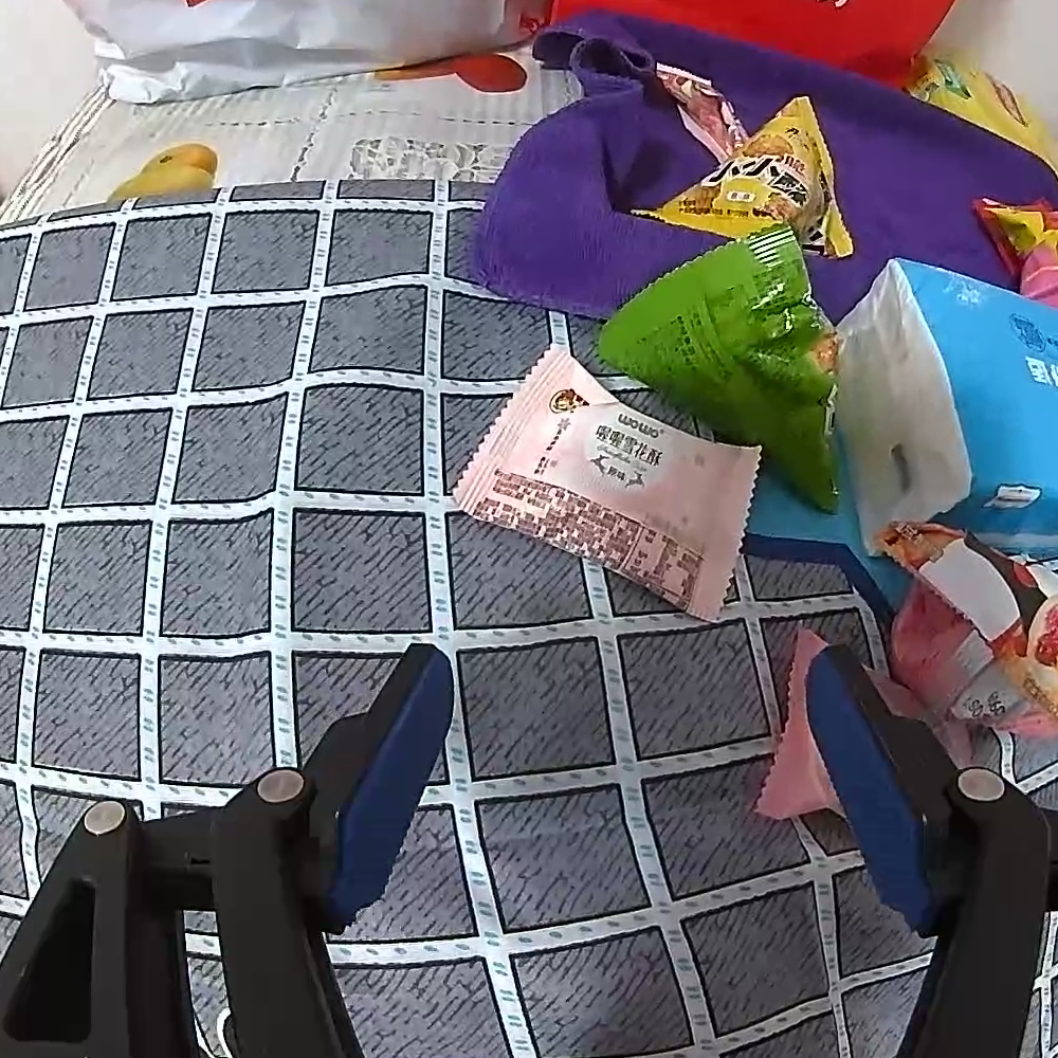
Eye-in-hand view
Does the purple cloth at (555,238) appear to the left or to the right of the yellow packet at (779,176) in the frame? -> Left.
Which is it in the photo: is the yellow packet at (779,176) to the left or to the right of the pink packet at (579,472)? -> Right.
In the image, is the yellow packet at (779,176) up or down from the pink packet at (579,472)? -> Up.
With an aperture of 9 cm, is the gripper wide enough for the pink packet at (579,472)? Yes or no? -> Yes.
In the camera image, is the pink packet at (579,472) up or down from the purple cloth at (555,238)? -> Down.
